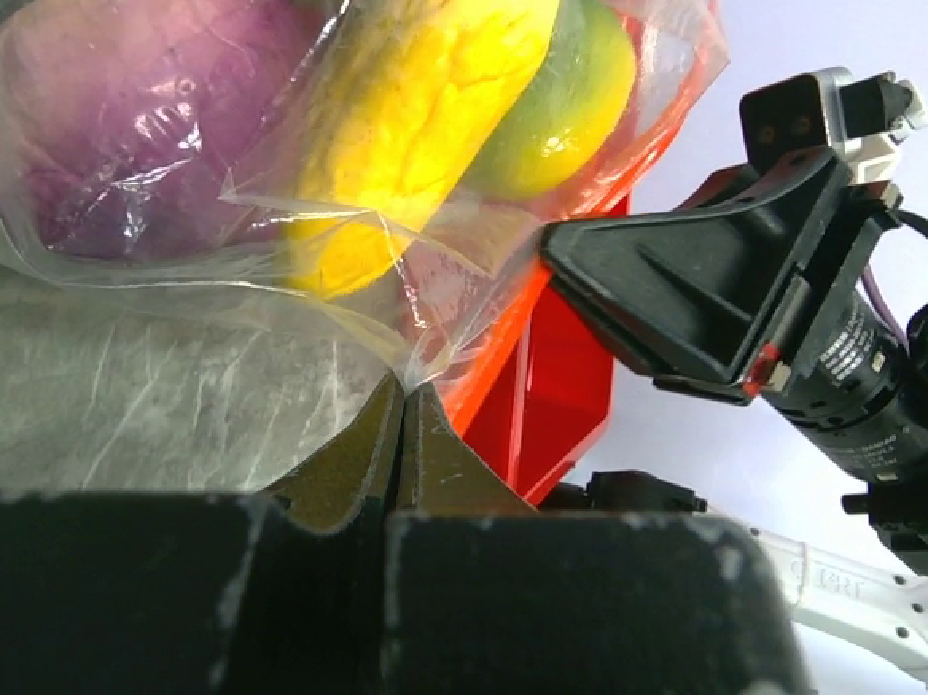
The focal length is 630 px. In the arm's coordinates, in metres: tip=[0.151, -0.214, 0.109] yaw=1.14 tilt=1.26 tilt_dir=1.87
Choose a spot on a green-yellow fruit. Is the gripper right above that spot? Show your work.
Green-yellow fruit: at (573, 102)
Where the gripper would land: (117, 348)
Error right in the image ≈ 0.067 m
Error up in the image ≈ 0.075 m
Image right, in the arm's axes = (cos(yaw), sin(yaw)) = (cos(1.14), sin(1.14)) = (0.418, 0.909)
Image up, in the arm's axes = (-sin(yaw), cos(yaw)) = (-0.909, 0.418)
Move = error right · image right + error up · image up = 0.067 · (0.418, 0.909) + 0.075 · (-0.909, 0.418) = (-0.040, 0.092) m
Goal = tip + move = (0.151, -0.214) + (-0.040, 0.092) = (0.111, -0.122) m
Distance to move = √((-0.040)² + 0.092²) = 0.100 m
Lined up (within 0.02 m)? 0.100 ≥ 0.02, so no
